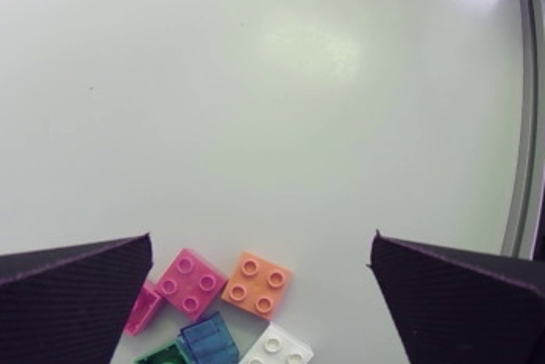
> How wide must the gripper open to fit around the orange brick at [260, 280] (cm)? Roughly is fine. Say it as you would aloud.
three centimetres
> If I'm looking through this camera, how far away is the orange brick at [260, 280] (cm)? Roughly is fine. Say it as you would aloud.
nineteen centimetres
